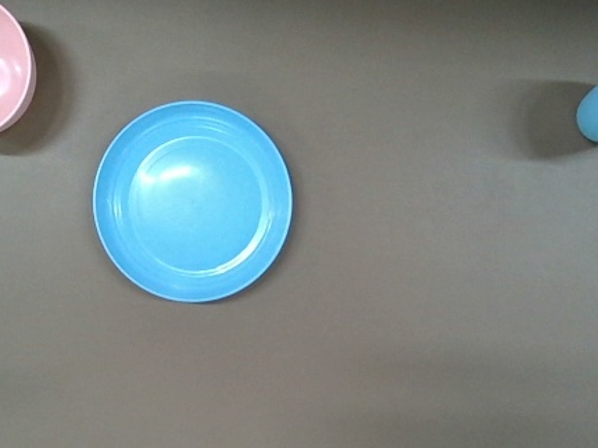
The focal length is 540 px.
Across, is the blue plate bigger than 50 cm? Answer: no
